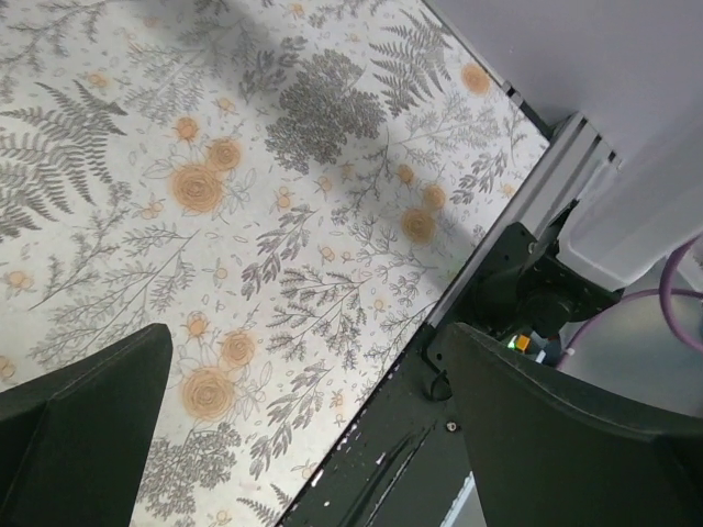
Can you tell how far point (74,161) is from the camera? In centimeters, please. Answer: 35.9 centimeters
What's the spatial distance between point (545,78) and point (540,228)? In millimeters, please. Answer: 217 millimeters
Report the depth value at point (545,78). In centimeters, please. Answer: 63.4 centimeters
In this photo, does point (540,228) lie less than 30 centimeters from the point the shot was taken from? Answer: nope
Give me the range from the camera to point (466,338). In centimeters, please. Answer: 13.2 centimeters
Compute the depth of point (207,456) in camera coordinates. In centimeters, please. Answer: 35.0 centimeters
